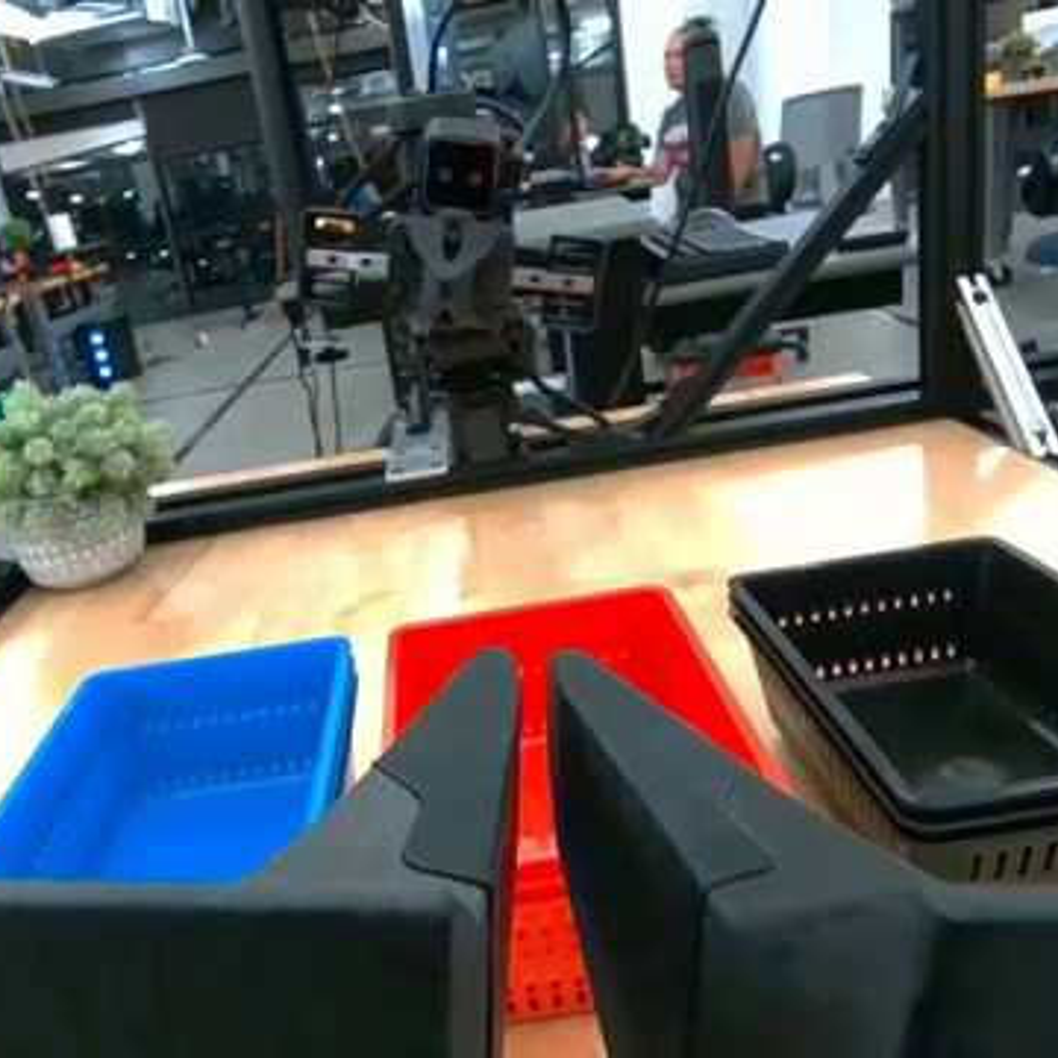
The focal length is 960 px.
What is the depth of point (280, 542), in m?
0.72
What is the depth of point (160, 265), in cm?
455.4
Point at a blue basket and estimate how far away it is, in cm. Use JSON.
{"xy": [183, 774], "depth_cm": 40.5}
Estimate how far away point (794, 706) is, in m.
0.33
